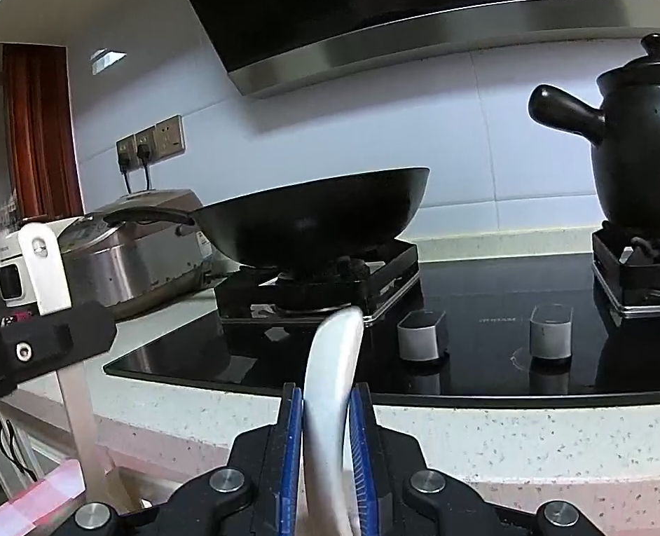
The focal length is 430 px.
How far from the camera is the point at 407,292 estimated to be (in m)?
0.553

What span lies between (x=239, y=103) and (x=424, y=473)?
3.060 ft

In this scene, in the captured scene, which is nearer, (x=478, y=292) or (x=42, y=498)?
(x=42, y=498)

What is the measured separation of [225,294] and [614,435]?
45.4 centimetres

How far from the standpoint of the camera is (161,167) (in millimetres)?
1025

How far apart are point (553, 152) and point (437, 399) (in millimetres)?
573

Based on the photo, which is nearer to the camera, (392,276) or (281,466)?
(281,466)

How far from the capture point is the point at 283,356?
403mm

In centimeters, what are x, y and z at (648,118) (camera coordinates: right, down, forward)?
(30.1, -14.6, 31.0)

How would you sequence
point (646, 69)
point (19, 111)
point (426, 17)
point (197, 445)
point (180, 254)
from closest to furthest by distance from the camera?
point (197, 445), point (646, 69), point (426, 17), point (180, 254), point (19, 111)

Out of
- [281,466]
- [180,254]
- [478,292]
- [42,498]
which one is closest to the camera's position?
[281,466]

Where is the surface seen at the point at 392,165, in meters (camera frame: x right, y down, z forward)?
(0.117, -0.193, 0.787)

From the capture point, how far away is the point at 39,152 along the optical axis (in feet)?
3.717

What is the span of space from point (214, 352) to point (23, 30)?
1194mm

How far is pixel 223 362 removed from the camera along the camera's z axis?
409mm

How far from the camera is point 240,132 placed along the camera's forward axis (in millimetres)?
907

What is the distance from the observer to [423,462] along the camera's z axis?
0.088 metres

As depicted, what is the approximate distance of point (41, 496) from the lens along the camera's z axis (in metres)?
0.343

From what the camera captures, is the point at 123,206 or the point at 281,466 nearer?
the point at 281,466

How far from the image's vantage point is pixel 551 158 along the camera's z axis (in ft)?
2.175

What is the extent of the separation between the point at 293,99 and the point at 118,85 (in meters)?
0.583

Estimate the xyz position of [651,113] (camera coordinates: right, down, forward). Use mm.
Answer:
(305, -151, 307)

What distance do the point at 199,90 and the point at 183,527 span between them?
40.30 inches
